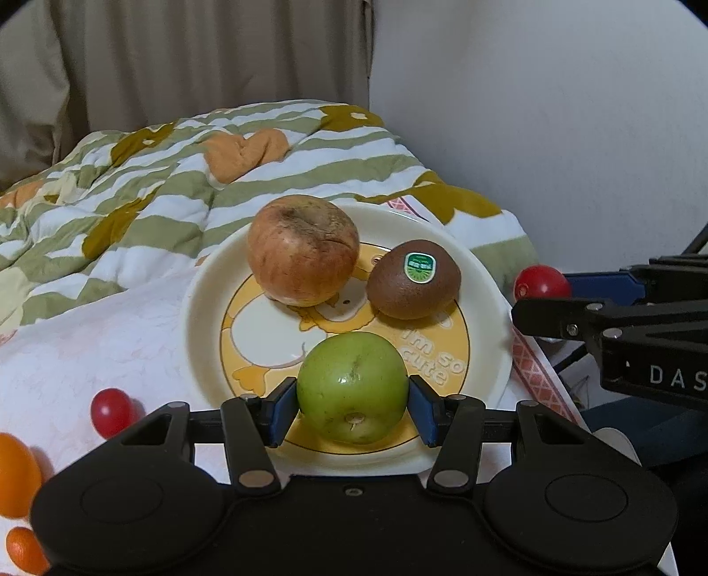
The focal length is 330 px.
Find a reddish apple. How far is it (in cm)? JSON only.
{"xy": [303, 251], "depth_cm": 17.5}
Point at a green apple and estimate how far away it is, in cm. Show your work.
Location: (352, 394)
Opposite edges: (296, 389), (409, 389)
Apparent span = 409 − 296 = 113 px
Physical span ≈ 4.8 cm
Depth = focal length × physical span ÷ apparent span = 330 × 4.8 ÷ 113 = 14.0 cm
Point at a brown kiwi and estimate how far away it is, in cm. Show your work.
Location: (413, 278)
Opposite edges: (382, 313), (445, 250)
Apparent span = √((445 − 382)² + (313 − 250)²) = 89 px
Physical span ≈ 5.7 cm
Depth = focal length × physical span ÷ apparent span = 330 × 5.7 ÷ 89 = 21.1 cm
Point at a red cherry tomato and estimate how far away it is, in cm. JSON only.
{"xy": [542, 282], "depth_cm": 14.4}
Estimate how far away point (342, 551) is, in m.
0.04
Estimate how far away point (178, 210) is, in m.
0.53
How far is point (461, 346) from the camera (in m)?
0.21
